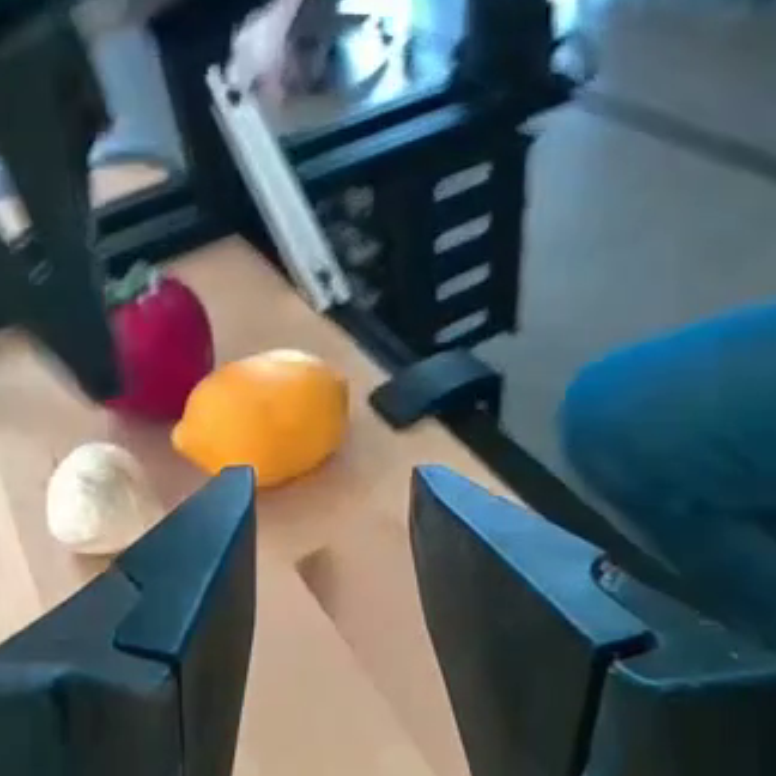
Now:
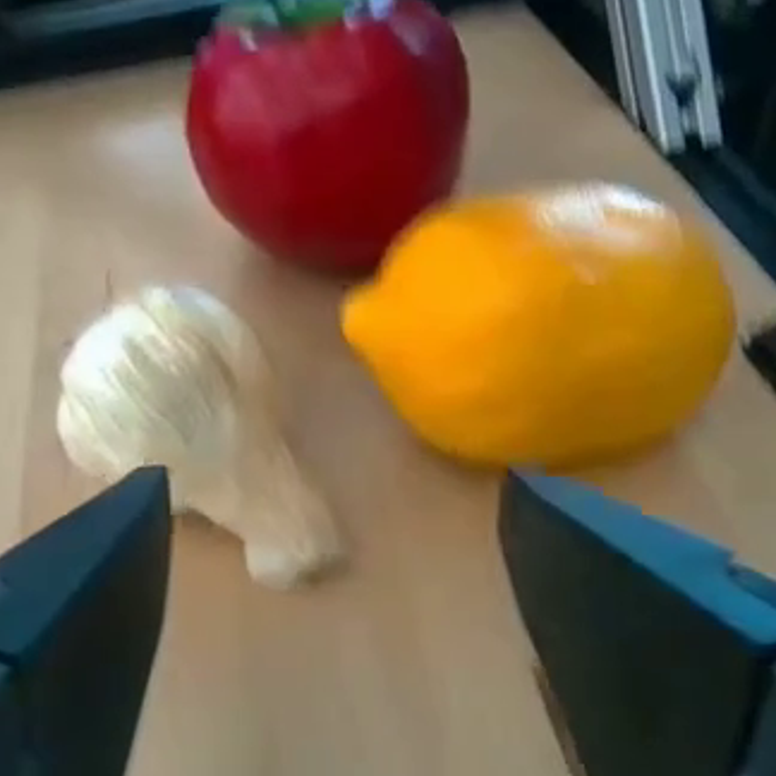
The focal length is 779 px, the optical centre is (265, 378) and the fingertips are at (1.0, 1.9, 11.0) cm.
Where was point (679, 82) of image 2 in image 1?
[320, 273]
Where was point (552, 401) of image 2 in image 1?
[273, 450]
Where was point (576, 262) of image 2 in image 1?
[263, 389]
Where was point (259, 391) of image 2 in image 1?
[142, 482]
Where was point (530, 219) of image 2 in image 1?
[241, 376]
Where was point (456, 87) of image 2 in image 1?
[200, 316]
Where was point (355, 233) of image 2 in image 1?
[171, 398]
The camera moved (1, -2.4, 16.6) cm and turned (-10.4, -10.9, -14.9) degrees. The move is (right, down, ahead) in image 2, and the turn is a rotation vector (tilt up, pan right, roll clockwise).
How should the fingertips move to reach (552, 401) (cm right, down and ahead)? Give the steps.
Match in image 1: (273, 450)
Lens distortion: small
Corrected for the turn = (273, 450) rotated by (10.4, 10.9, 14.9) degrees = (421, 329)
Disparity in x = 421 - 552 = -131 px
Pixels from centre = 421 - 265 = 156 px
Depth = (focal length * move right - pixels from centre * move ahead) / disparity = (779 * 1 - 156 * 16.6) / (-131) = (779 - 2589.6) / (-131) = -1810.6 / (-131) = 13.8 cm
Right of the camera = (x - centre x) * depth / focal length = (552 - 265) * 13.8 / 779 = 5.1 cm
Down from the camera = (y - centre y) * depth / focal length = (401 - 378) * 13.8 / 779 = 0.4 cm
From the fingertips = (right, down, depth) - fingertips = (5.1, 0.4, 13.8) - (1.0, 1.9, 11.0) = (4.1, -1.5, 2.8) cm
If I closed now, would that point be between the fingertips? no
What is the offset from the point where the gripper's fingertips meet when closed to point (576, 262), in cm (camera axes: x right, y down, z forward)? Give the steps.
Match in image 1: (263, 389)
Lens distortion: small
Corrected for the turn = (263, 389) rotated by (10.4, 10.9, 14.9) degrees = (429, 265)
Disparity in x = 429 - 576 = -147 px
Pixels from centre = 429 - 265 = 164 px
Depth = (focal length * move right - pixels from centre * move ahead) / disparity = (779 * 1 - 164 * 16.6) / (-147) = (779 - 2722.4) / (-147) = -1943.4 / (-147) = 13.2 cm
Right of the camera = (x - centre x) * depth / focal length = (576 - 265) * 13.2 / 779 = 5.3 cm
Down from the camera = (y - centre y) * depth / focal length = (262 - 378) * 13.2 / 779 = -2.0 cm
From the fingertips = (right, down, depth) - fingertips = (5.3, -2.0, 13.2) - (1.0, 1.9, 11.0) = (4.3, -3.9, 2.2) cm
If I closed now, would that point be between the fingertips? no
